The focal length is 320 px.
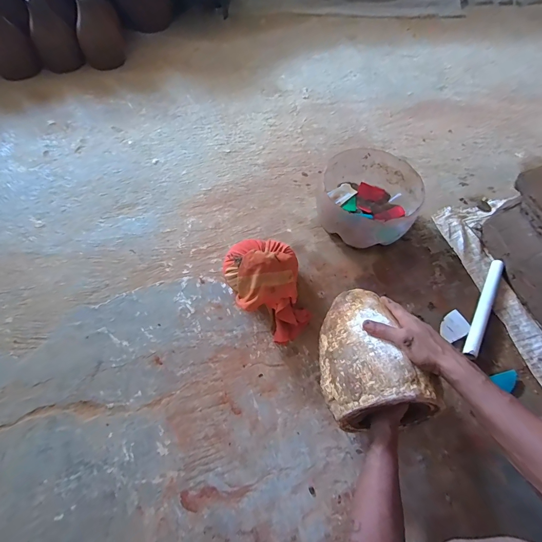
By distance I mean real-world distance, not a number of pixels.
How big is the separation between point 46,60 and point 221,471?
4.434 ft

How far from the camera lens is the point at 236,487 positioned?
1.739 ft

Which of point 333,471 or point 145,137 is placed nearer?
point 333,471

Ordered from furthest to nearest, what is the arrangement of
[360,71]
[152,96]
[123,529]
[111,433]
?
[360,71], [152,96], [111,433], [123,529]

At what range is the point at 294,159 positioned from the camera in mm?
939

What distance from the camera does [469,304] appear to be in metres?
0.71

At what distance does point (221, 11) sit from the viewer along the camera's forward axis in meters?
1.28

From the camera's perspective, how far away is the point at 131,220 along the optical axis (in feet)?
2.62

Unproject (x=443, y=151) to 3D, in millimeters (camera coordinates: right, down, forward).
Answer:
(537, -373, 992)

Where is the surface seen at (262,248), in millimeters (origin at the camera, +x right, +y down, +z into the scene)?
(-18, -48, 685)

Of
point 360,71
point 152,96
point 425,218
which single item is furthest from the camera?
point 360,71

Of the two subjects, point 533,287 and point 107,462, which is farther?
point 533,287

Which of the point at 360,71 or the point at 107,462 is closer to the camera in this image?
the point at 107,462

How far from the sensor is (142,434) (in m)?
0.57

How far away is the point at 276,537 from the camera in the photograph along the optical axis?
49.9 centimetres

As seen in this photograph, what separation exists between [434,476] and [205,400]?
41.8 cm

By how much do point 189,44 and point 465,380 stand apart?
1407 millimetres

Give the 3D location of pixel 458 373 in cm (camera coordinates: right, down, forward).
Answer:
(24.8, 13.6, 42.2)

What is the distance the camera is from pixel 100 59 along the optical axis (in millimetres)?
1093

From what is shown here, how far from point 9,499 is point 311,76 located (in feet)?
4.54

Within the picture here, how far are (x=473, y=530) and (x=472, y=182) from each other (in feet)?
2.71

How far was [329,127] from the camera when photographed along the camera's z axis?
1015 millimetres

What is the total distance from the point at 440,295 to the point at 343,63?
3.202 feet
